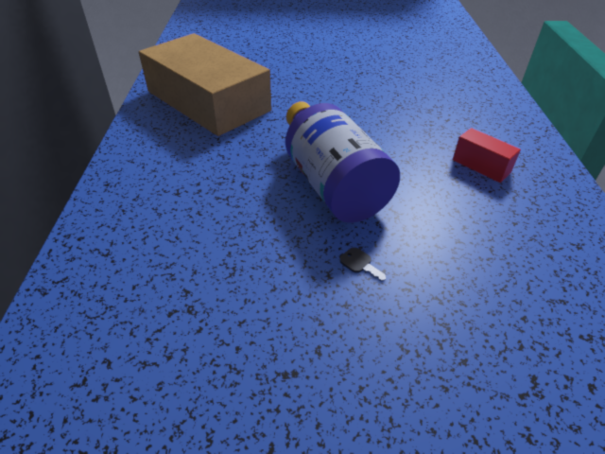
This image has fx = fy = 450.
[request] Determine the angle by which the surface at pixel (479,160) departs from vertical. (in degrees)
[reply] 0
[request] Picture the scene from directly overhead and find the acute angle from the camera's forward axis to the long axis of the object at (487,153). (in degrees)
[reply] 46
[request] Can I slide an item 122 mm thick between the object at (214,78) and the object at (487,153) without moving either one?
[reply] Yep.
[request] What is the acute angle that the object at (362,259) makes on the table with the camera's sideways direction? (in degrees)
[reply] 44
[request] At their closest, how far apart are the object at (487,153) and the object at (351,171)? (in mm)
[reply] 103
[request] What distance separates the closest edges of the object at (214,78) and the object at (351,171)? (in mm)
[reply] 66
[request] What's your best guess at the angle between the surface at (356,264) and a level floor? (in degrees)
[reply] 1
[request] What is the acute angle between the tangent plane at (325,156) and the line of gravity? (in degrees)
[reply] 43
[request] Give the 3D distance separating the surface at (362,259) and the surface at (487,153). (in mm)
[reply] 185
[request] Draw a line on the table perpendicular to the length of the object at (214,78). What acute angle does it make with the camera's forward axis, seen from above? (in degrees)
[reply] 45
